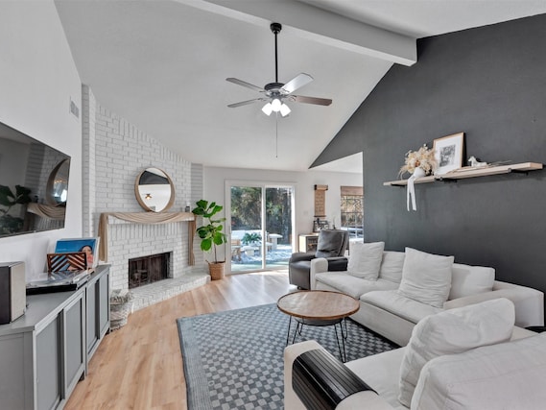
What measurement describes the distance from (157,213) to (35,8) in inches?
115

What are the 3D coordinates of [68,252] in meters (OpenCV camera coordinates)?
(-1.87, 0.43, 2.65)

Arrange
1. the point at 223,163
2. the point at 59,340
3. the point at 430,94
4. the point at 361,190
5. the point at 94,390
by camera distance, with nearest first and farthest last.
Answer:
the point at 59,340, the point at 94,390, the point at 430,94, the point at 223,163, the point at 361,190

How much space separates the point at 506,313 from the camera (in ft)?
3.88

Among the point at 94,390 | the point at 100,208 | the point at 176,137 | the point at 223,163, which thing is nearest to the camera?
the point at 94,390

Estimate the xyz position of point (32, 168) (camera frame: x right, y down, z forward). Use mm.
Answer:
(-1694, -258, 2049)

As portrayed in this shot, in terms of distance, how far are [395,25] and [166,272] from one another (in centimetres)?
505

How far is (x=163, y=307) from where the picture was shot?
4.03m

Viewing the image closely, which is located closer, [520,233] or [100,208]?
[520,233]

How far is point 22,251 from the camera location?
2.20m

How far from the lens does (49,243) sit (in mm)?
2637

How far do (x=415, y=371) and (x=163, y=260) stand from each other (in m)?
4.78

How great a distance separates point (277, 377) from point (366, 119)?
12.5 ft

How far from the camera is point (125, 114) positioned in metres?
4.17

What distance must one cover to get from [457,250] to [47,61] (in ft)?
14.5

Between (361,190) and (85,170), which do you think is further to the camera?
(361,190)

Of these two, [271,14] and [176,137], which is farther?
[176,137]

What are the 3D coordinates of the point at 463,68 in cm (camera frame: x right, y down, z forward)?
(206, -147, 292)

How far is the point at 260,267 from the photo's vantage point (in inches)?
247

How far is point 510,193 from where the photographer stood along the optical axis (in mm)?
2544

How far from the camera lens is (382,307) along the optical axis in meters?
2.73

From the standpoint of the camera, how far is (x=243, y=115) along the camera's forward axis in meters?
4.44

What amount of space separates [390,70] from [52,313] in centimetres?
449
